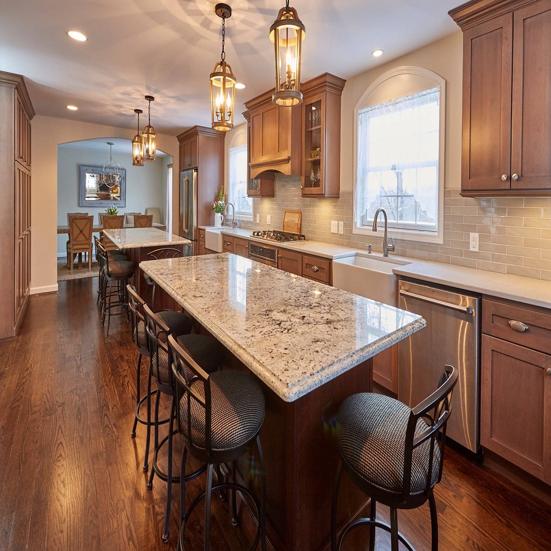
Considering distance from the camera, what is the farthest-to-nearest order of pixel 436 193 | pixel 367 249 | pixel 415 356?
pixel 367 249
pixel 436 193
pixel 415 356

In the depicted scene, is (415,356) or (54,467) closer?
(54,467)

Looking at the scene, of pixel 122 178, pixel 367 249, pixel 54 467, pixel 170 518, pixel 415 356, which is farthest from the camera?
pixel 122 178

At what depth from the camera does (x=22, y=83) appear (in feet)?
12.1

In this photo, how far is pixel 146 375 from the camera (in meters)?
2.86

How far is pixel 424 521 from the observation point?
1557mm

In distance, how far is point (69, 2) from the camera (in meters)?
2.28

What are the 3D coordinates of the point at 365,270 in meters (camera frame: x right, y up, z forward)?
(0.67, 0.04, 2.58)

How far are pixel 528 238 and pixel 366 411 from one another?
1754mm

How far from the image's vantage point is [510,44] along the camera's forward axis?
6.31 feet

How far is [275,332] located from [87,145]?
8734 mm

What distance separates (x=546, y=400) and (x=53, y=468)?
2.50 m

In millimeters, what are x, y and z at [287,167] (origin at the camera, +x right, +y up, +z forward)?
(131, 1179, 3762)

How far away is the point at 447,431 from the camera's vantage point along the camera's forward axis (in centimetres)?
208

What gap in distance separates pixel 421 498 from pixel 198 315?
3.09ft

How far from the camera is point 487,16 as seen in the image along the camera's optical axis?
202cm

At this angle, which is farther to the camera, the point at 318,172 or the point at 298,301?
the point at 318,172

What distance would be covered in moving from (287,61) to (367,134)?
6.95 feet

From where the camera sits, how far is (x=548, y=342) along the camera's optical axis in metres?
1.58

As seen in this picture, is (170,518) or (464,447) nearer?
(170,518)

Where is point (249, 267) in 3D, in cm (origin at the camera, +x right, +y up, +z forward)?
(-17, 6, 234)

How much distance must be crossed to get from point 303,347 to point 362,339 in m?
0.20

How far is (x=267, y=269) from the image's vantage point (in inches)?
90.4
